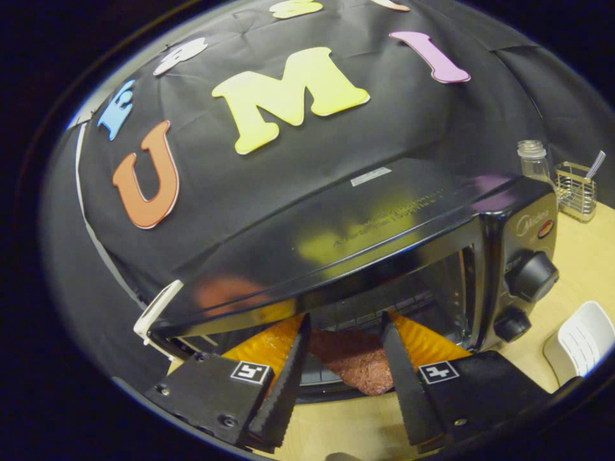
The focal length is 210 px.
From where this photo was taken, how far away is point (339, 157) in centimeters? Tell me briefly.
The camera sees point (339, 157) at a depth of 44.6 centimetres.
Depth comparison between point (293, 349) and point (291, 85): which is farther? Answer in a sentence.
Between point (293, 349) and point (291, 85), the object deeper in the scene is point (291, 85).
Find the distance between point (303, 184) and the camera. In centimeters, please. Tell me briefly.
The camera depth at point (303, 184) is 46.9 centimetres.
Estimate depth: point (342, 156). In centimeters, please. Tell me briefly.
The distance from the camera to point (342, 156) is 44.4 centimetres.
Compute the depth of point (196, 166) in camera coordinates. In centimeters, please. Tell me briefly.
The z-distance from the camera to point (196, 166) is 45.8 centimetres.
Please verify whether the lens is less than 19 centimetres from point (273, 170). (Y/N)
N
